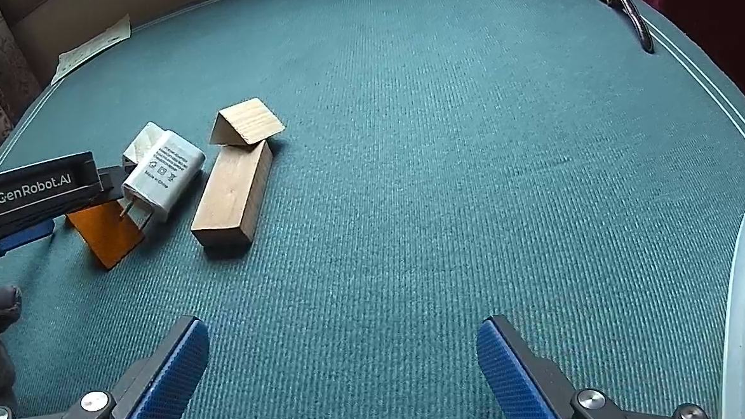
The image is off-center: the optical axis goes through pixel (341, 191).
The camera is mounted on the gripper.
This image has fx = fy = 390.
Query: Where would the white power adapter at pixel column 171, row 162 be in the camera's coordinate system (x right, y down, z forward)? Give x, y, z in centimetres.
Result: (-9.4, -2.7, 19.6)
